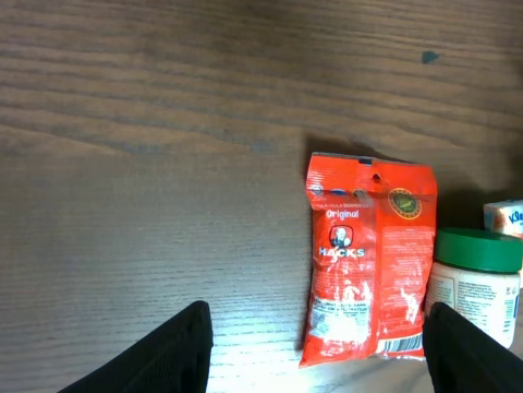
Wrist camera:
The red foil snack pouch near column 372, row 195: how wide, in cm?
I'd put it at 9.1 cm.

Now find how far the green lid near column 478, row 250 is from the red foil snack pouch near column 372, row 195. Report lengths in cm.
That's roughly 8.5 cm.

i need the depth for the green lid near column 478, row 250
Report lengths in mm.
253 mm, roughly.

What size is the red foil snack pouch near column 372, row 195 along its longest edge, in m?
0.153 m or so.

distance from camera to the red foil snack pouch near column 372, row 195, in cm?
Approximately 26.5 cm.

